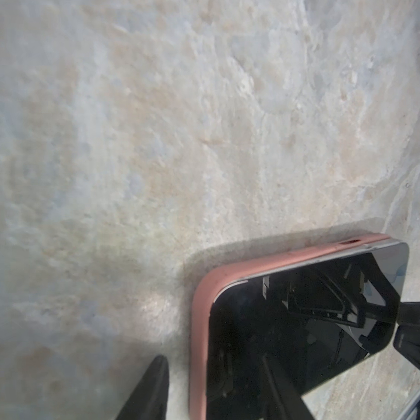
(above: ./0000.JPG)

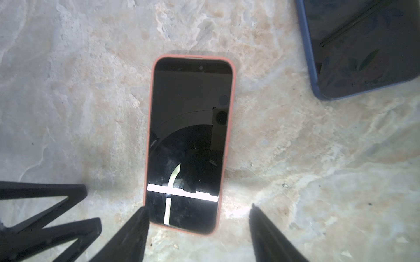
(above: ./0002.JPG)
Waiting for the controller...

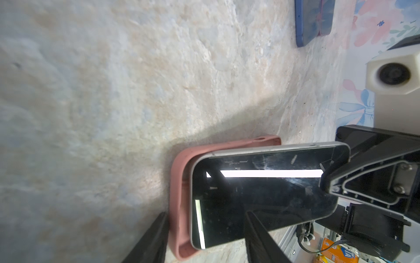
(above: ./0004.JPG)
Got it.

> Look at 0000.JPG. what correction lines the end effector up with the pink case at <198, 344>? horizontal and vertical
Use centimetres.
Left 0.5cm and up 0.8cm
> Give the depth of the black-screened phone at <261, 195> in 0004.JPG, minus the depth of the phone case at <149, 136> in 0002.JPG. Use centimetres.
-2.7cm
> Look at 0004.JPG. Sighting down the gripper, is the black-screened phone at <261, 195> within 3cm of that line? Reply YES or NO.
NO
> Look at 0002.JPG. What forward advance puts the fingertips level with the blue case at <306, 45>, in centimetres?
Around 7.2cm
